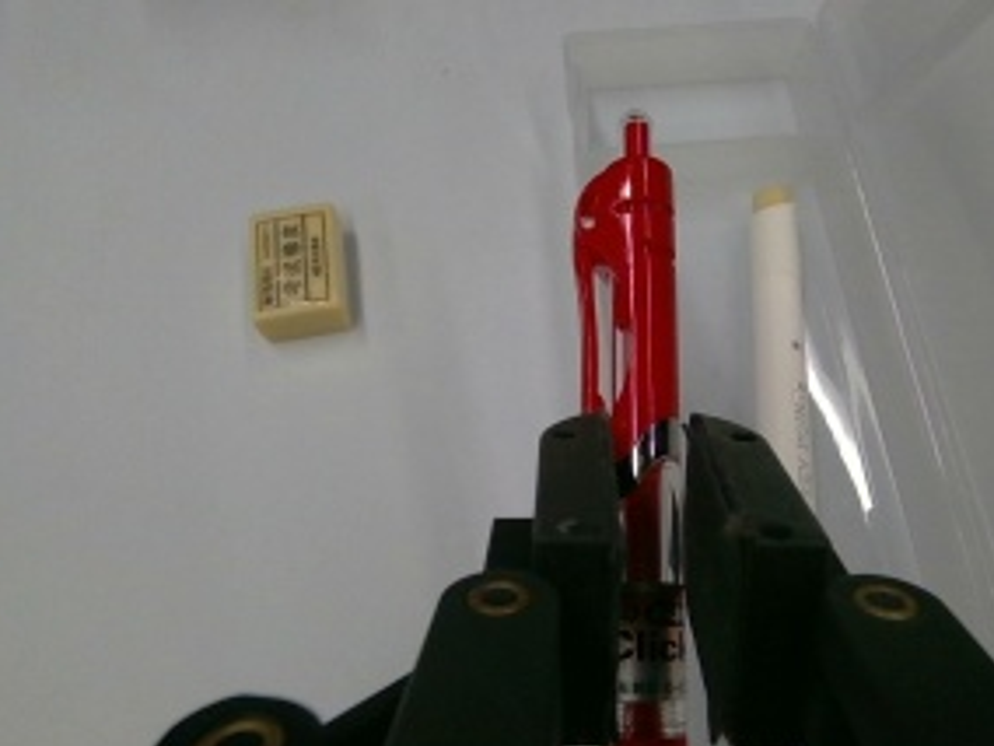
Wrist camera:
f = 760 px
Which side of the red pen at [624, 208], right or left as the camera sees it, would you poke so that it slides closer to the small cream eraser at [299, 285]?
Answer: right
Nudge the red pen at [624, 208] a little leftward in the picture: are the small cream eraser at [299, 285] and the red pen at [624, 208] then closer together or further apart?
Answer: closer together
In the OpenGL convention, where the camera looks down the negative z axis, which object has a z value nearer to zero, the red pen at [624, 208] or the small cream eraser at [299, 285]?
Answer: the red pen
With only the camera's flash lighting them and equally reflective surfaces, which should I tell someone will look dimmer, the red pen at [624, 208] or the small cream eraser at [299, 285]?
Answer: the small cream eraser
